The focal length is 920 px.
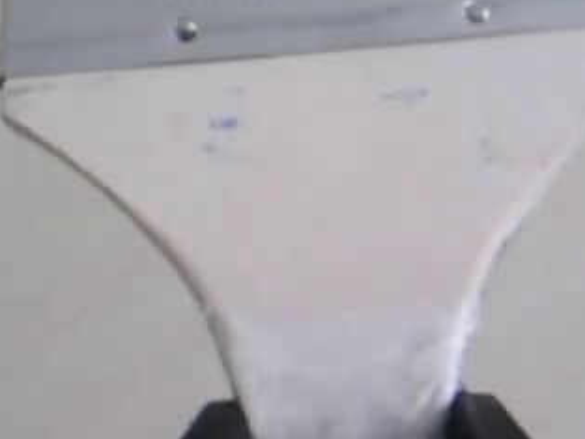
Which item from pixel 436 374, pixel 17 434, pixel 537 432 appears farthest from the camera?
pixel 537 432

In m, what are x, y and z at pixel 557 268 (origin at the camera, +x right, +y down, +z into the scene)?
(0.087, 0.016, 0.299)

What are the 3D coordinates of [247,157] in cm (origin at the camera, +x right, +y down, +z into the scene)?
(-0.5, -0.7, 10.0)

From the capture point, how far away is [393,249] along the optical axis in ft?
0.322

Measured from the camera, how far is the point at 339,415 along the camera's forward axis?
0.097 metres

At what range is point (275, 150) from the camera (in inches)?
3.95

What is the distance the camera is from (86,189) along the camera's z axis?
0.258 meters

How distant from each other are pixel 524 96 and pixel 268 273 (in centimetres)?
3.4

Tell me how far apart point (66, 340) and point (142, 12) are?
7.08 inches

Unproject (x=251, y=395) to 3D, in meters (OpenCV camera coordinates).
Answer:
(-0.004, 0.019, 0.098)

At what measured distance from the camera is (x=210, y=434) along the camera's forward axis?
10.5 cm

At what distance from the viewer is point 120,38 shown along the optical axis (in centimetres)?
10.3

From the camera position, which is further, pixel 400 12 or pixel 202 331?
pixel 202 331

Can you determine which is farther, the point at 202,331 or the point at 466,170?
the point at 202,331

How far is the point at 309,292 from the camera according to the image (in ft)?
0.323

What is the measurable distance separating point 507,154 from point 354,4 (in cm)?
2.4

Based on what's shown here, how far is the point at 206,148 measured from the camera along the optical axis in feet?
0.331

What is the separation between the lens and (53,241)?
25.9 centimetres

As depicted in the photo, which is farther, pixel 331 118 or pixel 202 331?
pixel 202 331

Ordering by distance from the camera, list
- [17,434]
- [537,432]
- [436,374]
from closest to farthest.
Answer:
1. [436,374]
2. [17,434]
3. [537,432]

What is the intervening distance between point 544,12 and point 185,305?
0.188m

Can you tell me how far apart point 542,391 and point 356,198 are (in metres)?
0.232
